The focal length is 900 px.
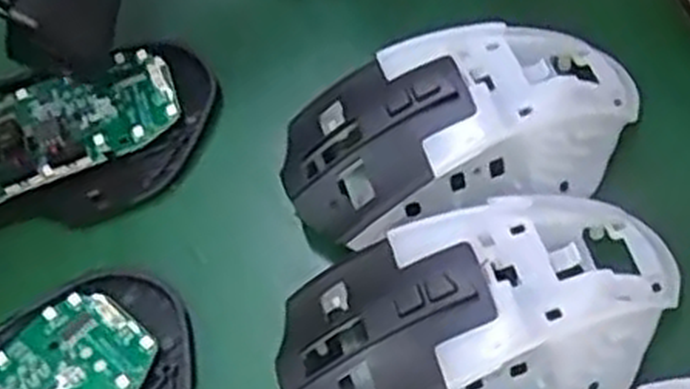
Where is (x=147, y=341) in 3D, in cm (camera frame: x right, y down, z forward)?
(-5.8, 4.4, 27.7)

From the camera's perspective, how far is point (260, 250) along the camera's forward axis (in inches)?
12.00

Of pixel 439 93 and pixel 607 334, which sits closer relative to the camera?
pixel 607 334

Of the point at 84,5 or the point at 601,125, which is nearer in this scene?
the point at 601,125

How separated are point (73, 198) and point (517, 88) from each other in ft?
0.503

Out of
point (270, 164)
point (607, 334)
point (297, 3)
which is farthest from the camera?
point (297, 3)

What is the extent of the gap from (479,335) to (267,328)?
0.276 ft

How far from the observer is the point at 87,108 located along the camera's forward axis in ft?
1.104

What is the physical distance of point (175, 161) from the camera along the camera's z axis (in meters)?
0.322

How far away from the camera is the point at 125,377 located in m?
0.270

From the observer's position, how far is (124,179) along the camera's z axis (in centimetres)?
31.9

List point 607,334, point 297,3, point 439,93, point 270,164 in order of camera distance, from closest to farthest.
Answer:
point 607,334 → point 439,93 → point 270,164 → point 297,3

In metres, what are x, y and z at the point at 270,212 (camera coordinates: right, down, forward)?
(-0.024, 0.006, 0.311)

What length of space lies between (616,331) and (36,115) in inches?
8.50

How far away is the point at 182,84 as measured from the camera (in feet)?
1.109

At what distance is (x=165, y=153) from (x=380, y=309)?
11.8cm

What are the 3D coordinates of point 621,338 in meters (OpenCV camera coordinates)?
(0.075, 0.039, 0.236)

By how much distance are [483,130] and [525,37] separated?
0.044 meters

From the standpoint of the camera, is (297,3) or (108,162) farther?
(297,3)

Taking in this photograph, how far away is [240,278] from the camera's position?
29.9cm

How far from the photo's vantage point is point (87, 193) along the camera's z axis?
0.319 m

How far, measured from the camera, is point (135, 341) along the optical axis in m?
0.279

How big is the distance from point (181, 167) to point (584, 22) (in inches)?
6.26
